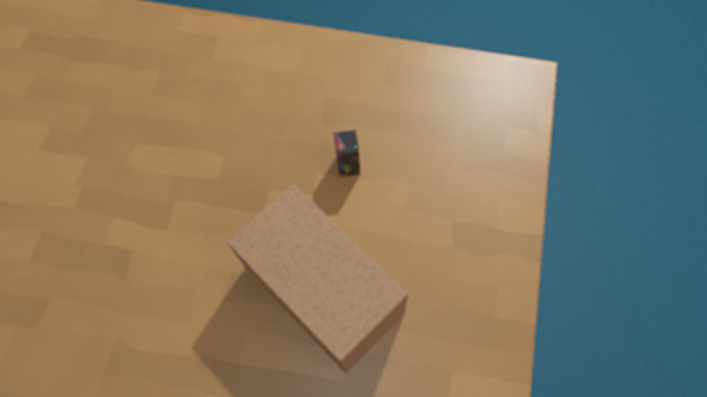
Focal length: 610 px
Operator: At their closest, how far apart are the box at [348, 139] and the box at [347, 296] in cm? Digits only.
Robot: 6
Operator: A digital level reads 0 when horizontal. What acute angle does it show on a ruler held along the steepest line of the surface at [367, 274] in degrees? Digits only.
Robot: 0
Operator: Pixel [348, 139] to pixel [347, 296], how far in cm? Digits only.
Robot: 18
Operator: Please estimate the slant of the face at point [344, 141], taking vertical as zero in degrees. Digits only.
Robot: 90
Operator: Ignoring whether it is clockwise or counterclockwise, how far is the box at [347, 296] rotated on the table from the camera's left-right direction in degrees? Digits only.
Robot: 46
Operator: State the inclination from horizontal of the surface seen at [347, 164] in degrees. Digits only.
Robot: 90
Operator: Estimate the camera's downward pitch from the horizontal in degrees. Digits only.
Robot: 67
